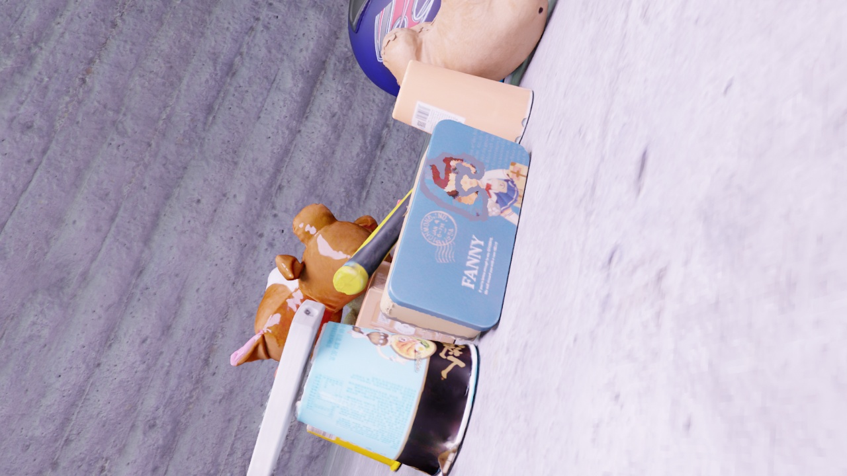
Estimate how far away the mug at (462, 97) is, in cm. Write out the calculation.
Edge pixels: (399, 91), (527, 123)
Real size: about 13.0 cm
Apparent size = sqrt((527 - 399)^2 + (123 - 91)^2) = 132 px
Focal length: about 610 px
Depth = focal length * real size / apparent size = 610 * 13.0 / 132 = 60.1 cm
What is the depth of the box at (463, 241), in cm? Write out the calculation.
Edge pixels: (491, 134), (435, 331)
Real size: about 16.4 cm
Apparent size = sqrt((491 - 435)^2 + (331 - 134)^2) = 205 px
Depth = focal length * real size / apparent size = 610 * 16.4 / 205 = 48.8 cm
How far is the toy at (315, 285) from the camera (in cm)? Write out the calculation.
Edge pixels: (322, 203), (251, 361)
Real size: about 19.4 cm
Apparent size = sqrt((322 - 251)^2 + (361 - 203)^2) = 173 px
Depth = focal length * real size / apparent size = 610 * 19.4 / 173 = 68.4 cm
